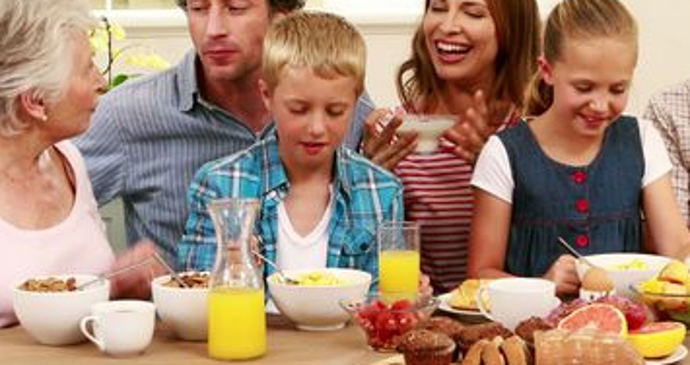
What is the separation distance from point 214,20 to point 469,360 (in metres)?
1.14

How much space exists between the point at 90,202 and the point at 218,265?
59 cm

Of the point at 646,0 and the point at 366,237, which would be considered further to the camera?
the point at 646,0

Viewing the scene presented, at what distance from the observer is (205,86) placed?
9.59 ft

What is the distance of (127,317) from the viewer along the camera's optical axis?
6.79 feet

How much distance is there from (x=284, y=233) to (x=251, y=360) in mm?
451

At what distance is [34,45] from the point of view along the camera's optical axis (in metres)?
2.44

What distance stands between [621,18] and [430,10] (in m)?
0.50

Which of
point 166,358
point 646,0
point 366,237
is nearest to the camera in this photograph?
point 166,358

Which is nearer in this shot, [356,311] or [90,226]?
[356,311]

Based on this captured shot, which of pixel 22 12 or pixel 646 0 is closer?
pixel 22 12

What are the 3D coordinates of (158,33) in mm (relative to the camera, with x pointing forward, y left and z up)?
(4600, 560, 447)

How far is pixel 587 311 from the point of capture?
6.54ft

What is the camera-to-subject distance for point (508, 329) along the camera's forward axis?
2.10m

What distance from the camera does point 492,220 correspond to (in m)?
2.66

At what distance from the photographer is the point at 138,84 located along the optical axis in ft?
9.91

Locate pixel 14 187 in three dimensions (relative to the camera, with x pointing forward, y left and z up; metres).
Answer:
(2.47, 0.53, -0.01)

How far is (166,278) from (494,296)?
473mm

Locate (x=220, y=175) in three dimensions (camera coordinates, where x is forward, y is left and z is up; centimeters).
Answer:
(248, 20, 1)

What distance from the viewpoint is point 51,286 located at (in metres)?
2.17

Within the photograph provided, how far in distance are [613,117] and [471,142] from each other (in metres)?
0.35

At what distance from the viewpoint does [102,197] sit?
117 inches

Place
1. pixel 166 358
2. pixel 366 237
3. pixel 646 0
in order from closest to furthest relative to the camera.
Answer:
pixel 166 358, pixel 366 237, pixel 646 0
